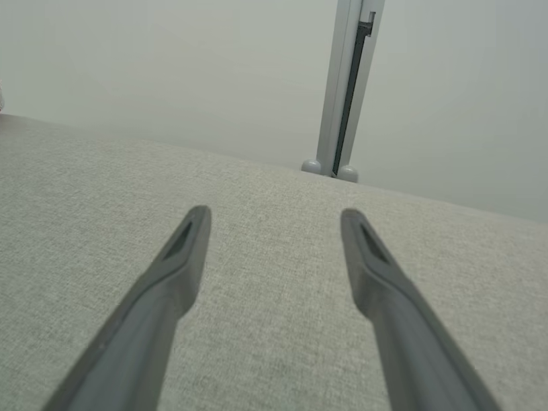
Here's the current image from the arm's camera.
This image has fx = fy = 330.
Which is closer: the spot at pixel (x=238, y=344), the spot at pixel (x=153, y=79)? spot at pixel (x=238, y=344)
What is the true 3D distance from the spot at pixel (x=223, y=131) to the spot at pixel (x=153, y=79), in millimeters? 176
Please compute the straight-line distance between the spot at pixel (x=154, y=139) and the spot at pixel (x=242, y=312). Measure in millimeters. 648
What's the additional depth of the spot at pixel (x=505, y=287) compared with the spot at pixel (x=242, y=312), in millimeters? 32
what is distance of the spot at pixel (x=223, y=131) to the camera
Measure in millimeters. 668
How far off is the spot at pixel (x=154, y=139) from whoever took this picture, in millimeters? 739
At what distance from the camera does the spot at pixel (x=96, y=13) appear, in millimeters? 628
